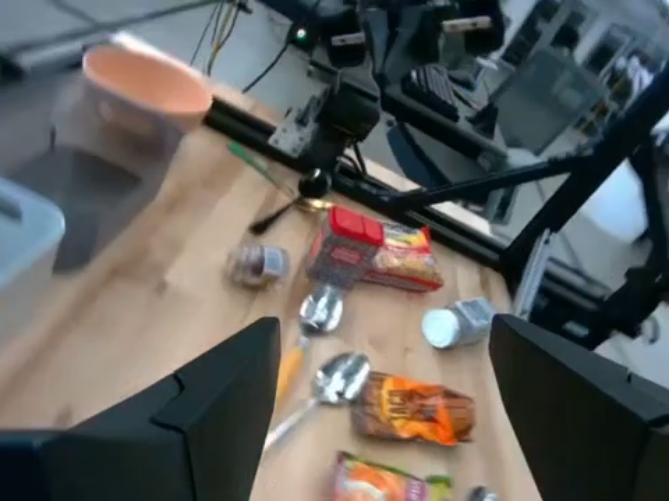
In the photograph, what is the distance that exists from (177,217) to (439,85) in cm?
93.3

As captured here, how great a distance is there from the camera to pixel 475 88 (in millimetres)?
1501

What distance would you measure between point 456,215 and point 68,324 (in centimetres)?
66.8

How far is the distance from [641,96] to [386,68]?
0.392 m

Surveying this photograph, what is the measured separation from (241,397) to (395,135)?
2.159 m

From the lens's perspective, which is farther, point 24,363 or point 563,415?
point 24,363

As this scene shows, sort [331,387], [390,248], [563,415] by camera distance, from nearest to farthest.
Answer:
1. [563,415]
2. [331,387]
3. [390,248]

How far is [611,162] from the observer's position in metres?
0.629

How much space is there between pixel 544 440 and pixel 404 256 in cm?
52.2

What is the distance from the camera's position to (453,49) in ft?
1.430

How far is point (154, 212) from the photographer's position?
0.501m

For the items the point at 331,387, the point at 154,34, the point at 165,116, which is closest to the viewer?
the point at 331,387

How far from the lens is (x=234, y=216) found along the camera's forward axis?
1.829 ft

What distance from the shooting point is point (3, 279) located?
27.7 centimetres

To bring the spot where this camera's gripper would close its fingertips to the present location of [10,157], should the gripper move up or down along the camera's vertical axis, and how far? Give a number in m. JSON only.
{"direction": "up", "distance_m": 0.113}

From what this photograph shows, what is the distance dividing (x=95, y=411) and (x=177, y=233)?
0.217 m

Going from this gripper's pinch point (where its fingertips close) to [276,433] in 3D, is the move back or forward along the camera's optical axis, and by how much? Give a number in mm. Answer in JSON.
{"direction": "forward", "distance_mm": 255}

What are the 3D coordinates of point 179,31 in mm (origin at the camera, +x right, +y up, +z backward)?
(-1179, 1669, -3458)

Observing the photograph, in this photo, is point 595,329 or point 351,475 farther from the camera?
point 595,329

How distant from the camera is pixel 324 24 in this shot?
478 mm

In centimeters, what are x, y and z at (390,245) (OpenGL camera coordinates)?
(7.7, 0.6, -61.0)

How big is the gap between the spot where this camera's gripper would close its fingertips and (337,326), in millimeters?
387

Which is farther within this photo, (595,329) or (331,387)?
(595,329)

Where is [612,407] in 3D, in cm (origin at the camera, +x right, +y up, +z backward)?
(4.0, -2.3, -6.4)

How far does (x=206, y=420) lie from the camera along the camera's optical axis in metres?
0.065

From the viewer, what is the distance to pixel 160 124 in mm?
510

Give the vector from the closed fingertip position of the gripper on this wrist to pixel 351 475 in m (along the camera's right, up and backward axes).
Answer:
(0.000, -0.146, -0.220)
